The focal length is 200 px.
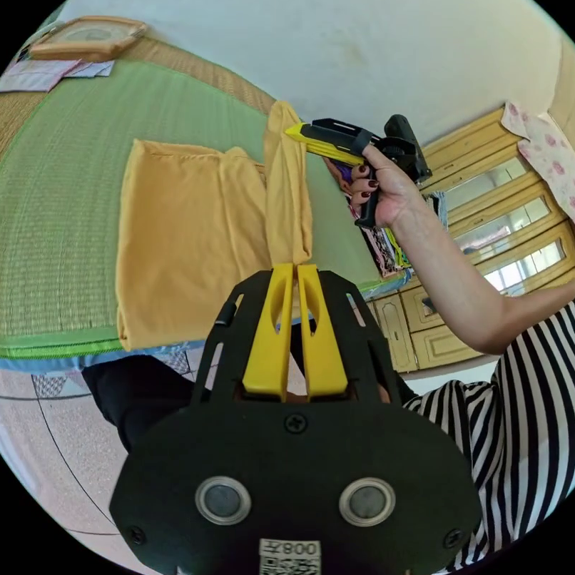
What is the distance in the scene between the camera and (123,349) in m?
0.238

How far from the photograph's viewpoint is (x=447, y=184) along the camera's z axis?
1465 millimetres

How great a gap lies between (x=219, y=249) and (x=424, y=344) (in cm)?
233.2

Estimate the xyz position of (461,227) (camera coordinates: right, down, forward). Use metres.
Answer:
(1.760, -0.579, 1.505)

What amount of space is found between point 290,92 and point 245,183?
101.7cm

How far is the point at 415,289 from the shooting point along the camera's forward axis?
196.9cm

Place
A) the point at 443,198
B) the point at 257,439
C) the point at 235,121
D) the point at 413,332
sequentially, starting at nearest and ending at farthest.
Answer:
the point at 257,439 < the point at 235,121 < the point at 443,198 < the point at 413,332

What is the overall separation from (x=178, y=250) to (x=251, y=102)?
2.962ft

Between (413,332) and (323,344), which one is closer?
(323,344)

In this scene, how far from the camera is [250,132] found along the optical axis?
61.4 cm

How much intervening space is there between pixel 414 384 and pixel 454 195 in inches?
80.50

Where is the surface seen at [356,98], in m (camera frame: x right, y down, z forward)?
(0.481, -1.330, 0.975)

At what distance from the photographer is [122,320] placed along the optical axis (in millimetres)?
236

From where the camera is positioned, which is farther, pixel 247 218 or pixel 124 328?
pixel 247 218

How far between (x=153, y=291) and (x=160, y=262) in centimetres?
5.0

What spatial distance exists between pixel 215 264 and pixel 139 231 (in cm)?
15.1

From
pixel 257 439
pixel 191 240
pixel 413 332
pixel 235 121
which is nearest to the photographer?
pixel 257 439

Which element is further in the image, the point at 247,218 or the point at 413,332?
the point at 413,332

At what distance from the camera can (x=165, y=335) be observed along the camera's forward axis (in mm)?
272

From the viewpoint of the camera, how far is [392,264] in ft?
3.589

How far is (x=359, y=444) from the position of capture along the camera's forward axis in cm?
4.3

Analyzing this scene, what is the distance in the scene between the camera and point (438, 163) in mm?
1479

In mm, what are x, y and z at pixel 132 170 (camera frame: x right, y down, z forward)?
(-305, -219, 278)
